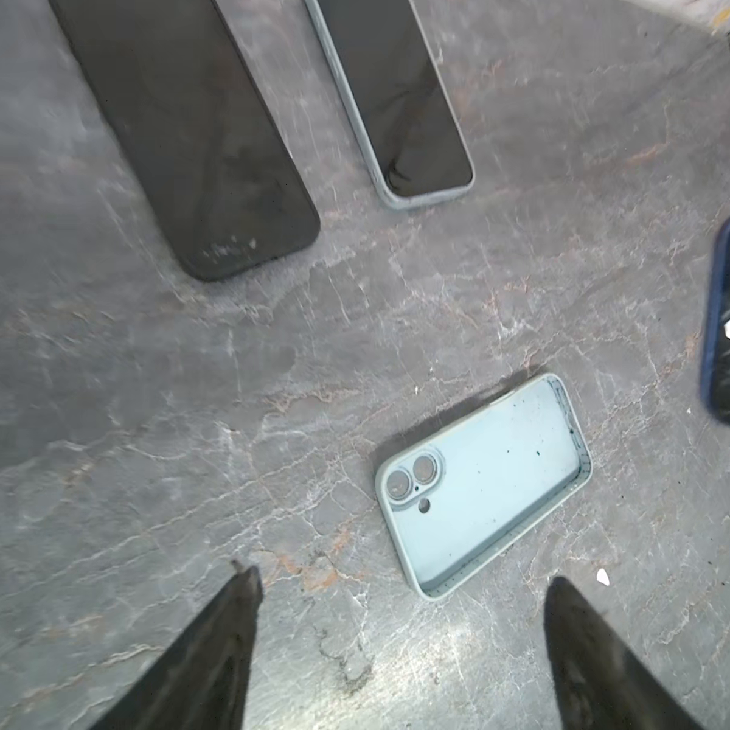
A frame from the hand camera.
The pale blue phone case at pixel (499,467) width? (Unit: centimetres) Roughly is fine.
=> 8 centimetres.
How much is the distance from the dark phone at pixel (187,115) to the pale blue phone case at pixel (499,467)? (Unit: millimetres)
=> 250 millimetres.
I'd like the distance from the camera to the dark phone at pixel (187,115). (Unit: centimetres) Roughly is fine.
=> 20 centimetres.
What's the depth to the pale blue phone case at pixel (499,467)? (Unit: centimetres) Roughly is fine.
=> 26 centimetres.
